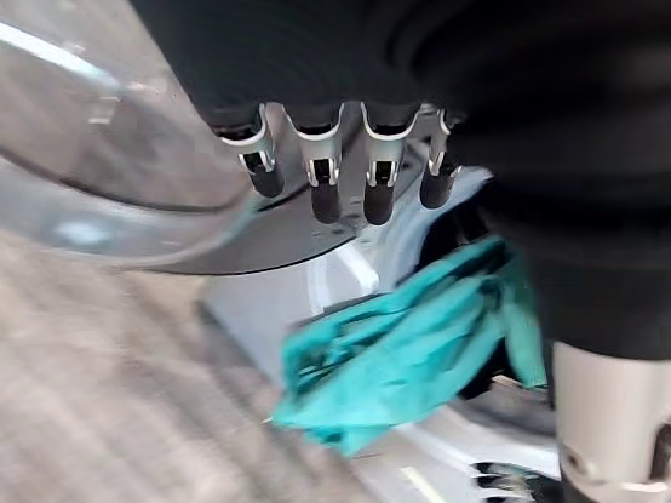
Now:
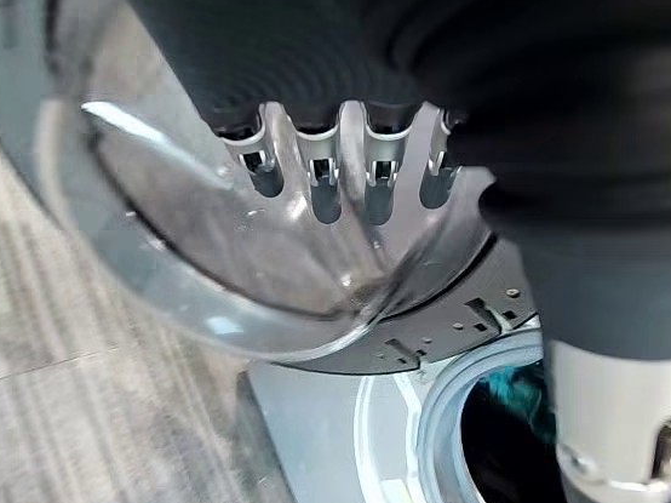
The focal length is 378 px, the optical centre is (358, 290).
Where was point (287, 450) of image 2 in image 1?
[267, 358]
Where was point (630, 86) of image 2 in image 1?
on the gripper
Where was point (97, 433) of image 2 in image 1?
[62, 395]
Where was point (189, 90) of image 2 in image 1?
on the gripper
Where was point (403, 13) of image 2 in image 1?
on the gripper
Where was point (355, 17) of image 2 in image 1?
on the gripper
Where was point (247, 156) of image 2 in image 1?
on the gripper
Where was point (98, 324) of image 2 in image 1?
[15, 291]
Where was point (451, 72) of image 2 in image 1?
on the gripper
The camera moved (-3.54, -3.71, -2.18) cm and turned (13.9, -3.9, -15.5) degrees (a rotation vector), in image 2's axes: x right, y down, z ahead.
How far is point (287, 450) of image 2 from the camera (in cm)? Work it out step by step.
Match in image 1: (267, 358)
Lens distortion: small
Corrected for the turn = (267, 358) rotated by (-13.9, 3.9, 15.5) degrees = (260, 430)
Parallax in x = 260 - 287 = -27 px
Pixels from centre = 260 - 358 = -98 px
Depth = (focal length · move right - pixels from centre · move ahead) / parallax = (378 · (-3.54) - (-98) · (-2.18)) / (-27) = (-1338.12 - 213.64) / (-27) = -1551.76 / (-27) = 57.5 cm
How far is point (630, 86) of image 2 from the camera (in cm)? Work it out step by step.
Match in image 1: it moves with the camera, so can't triangulate
Depth by eye ≈ 4.8 cm
